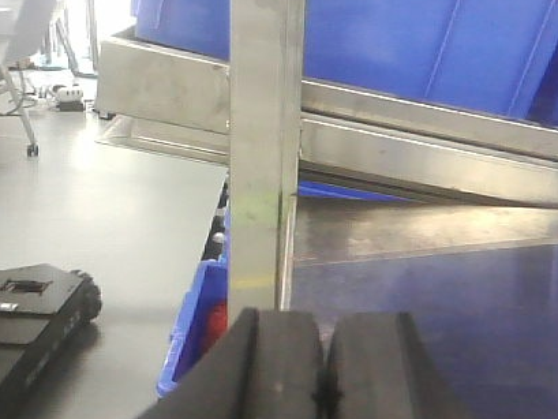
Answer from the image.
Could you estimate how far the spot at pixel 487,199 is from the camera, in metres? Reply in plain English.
Roughly 0.648 metres from the viewpoint.
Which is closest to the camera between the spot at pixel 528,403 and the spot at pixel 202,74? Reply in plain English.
Going with the spot at pixel 528,403.
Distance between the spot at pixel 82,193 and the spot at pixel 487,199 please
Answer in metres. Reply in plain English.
My estimate is 2.020 metres.
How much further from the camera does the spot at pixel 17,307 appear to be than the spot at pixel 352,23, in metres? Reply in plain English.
Estimated 0.867 metres.
